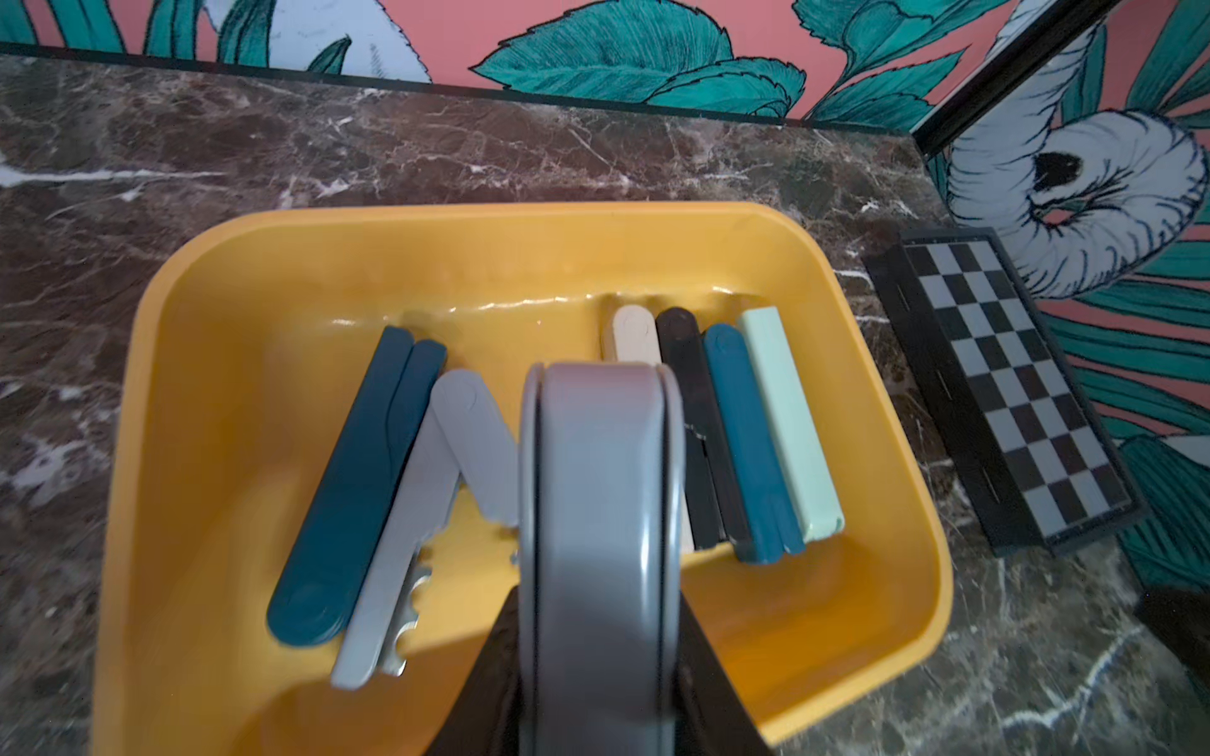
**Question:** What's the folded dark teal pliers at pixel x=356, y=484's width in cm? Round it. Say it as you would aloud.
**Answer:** three centimetres

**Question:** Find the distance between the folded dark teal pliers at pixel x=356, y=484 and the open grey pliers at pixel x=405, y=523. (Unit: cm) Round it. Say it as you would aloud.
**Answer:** three centimetres

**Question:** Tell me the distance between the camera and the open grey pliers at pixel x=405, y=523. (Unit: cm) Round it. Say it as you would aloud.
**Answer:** twenty centimetres

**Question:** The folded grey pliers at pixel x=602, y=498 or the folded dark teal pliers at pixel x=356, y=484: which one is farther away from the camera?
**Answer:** the folded dark teal pliers

